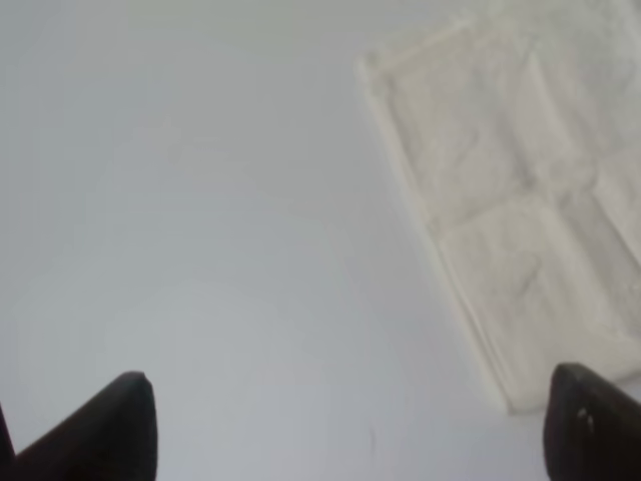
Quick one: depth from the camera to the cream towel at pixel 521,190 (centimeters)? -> About 36.0 centimetres.
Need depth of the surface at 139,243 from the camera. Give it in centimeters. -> About 41.9 centimetres.
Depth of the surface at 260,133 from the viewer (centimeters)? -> About 41.2 centimetres.
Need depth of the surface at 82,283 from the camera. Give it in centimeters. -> About 42.5 centimetres.
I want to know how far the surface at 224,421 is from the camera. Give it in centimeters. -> About 38.1 centimetres.
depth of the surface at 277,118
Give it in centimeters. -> About 41.1 centimetres.
